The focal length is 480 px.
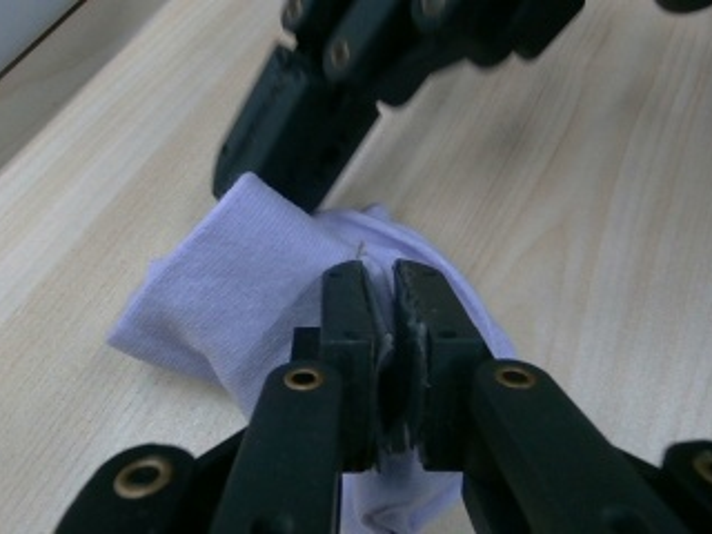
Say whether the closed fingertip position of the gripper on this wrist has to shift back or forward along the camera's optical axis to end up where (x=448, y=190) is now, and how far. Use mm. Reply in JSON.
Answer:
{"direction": "forward", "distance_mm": 43}

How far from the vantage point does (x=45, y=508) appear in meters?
0.116

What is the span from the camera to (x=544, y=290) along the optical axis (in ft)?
0.467

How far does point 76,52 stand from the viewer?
0.180 m

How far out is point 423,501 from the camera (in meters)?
0.097

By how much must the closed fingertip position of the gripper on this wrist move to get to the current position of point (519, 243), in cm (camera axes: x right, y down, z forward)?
(4.4, -1.5, 3.5)

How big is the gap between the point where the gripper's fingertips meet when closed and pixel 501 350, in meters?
0.039

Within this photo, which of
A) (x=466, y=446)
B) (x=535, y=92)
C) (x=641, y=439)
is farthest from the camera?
(x=535, y=92)

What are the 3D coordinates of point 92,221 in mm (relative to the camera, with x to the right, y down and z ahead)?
(-84, -14, 150)

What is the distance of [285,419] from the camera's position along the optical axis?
2.28 inches

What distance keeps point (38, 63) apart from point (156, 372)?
0.437 feet

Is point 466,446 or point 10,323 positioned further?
point 10,323

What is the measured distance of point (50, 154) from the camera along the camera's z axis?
16.0 centimetres

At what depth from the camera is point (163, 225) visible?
5.89 inches

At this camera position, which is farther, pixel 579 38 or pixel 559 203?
pixel 579 38

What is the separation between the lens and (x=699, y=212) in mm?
153

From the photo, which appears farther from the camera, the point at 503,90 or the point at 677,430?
the point at 503,90

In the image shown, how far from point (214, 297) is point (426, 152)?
97 millimetres

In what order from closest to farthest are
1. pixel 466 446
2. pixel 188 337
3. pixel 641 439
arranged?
pixel 466 446 < pixel 188 337 < pixel 641 439

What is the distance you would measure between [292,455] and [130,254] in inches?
4.51

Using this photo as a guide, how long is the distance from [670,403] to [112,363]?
151 millimetres

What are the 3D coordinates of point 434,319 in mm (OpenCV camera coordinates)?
(12, 8, 75)

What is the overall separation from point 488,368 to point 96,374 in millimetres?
110

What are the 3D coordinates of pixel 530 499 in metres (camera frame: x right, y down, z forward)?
(0.018, 0.024, 0.050)

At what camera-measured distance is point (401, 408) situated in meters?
0.083

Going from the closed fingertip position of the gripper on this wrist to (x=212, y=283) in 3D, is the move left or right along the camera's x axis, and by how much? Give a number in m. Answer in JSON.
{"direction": "left", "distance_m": 0.034}

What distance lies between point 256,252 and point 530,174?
0.341ft
